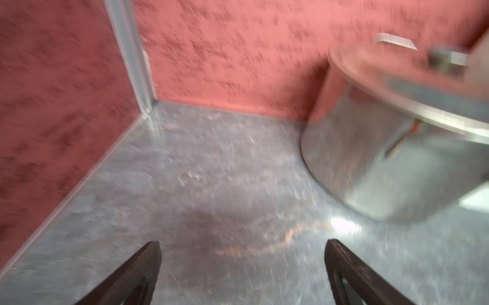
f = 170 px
**Question:** Along the line the hand is pointing, how far ahead of the fingertips does the pot at x=384, y=158 lie? A rough figure will do. Tell me briefly.
**Answer:** 118 millimetres more.

**Question:** Left of the end effector or right of it, where's the pot at x=384, y=158? Tell me briefly.
**Answer:** Right, no doubt.

